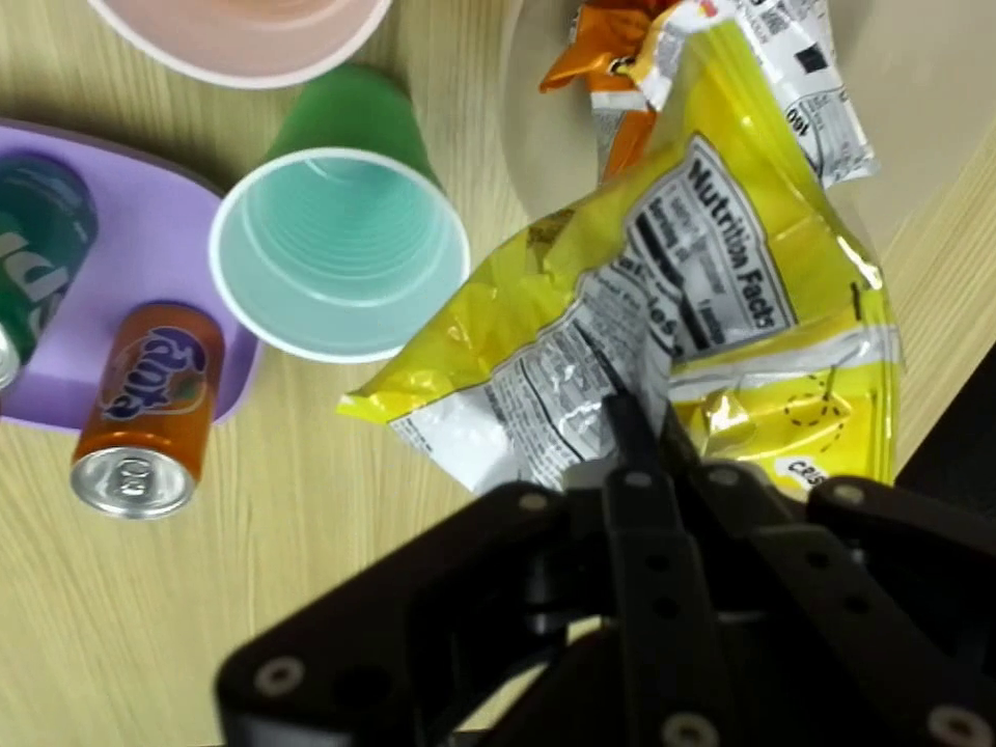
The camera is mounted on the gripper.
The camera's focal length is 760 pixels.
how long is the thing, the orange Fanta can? 11.9 cm
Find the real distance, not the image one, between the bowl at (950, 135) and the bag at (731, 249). 25.2 cm
